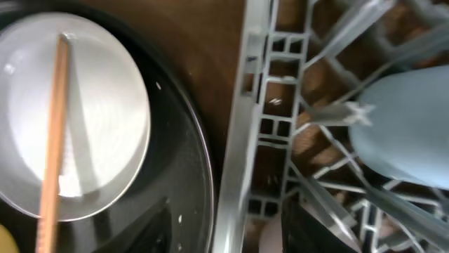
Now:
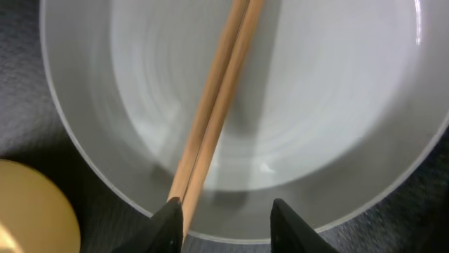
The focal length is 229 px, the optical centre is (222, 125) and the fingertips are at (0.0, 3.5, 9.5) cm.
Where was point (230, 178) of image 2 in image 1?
[88, 184]
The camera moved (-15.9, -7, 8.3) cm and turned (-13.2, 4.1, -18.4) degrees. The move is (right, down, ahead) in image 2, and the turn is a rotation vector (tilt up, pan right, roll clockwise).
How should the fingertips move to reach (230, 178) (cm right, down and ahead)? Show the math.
Match in image 1: (88, 184)
Lens distortion: small
Corrected for the turn = (88, 184) rotated by (13.2, -4.1, 18.4) degrees = (63, 83)
Parallax in x = 63 − 230 = -167 px
Pixels from centre = 63 − 222 = -159 px
Depth = (focal length × move right − pixels from centre × move ahead) / parallax = (229 × (-15.9) − (-159) × 8.3) / (-167) = (-3641.1 − (-1319.7)) / (-167) = -2321.4 / (-167) = 13.9 cm
Right of the camera = (x − centre x) × depth / focal length = (230 − 222) × 13.9 / 229 = 0.5 cm
Down from the camera = (y − centre y) × depth / focal length = (178 − 125) × 13.9 / 229 = 3.2 cm
Offset = (right, down, depth) − fingertips = (0.5, 3.2, 13.9) − (0.0, 3.5, 9.5) = (0.5, -0.3, 4.4) cm
Is that point where the fingertips would close? no
